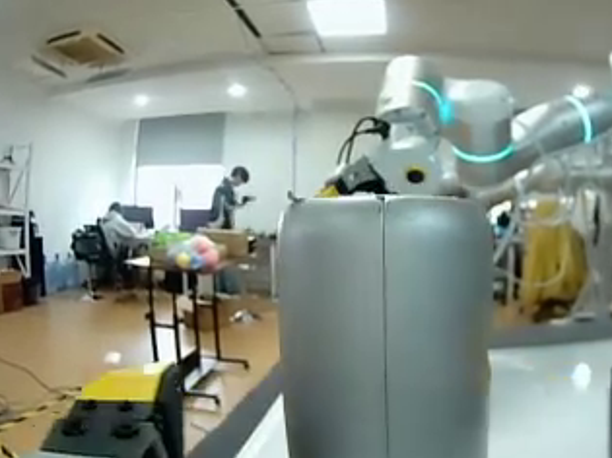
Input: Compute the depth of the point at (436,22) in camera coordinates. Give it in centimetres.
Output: 300
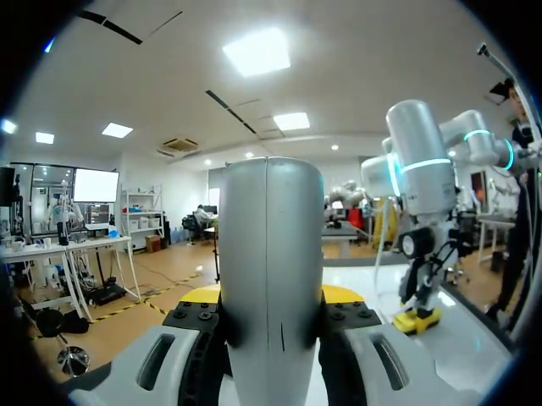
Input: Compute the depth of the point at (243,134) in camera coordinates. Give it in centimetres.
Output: 362
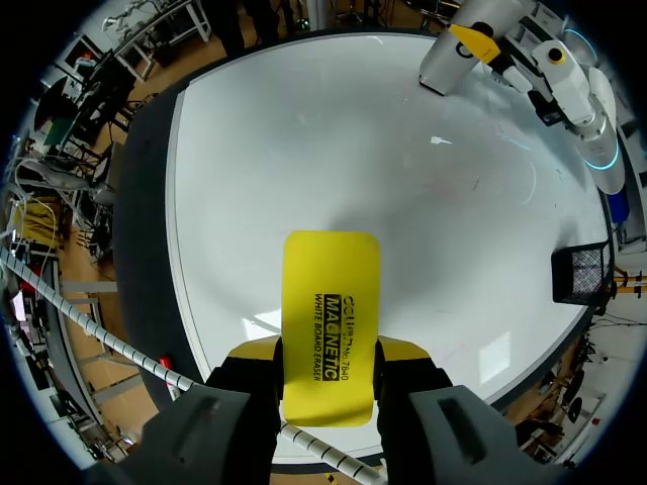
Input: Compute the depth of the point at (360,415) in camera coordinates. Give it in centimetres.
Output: 8
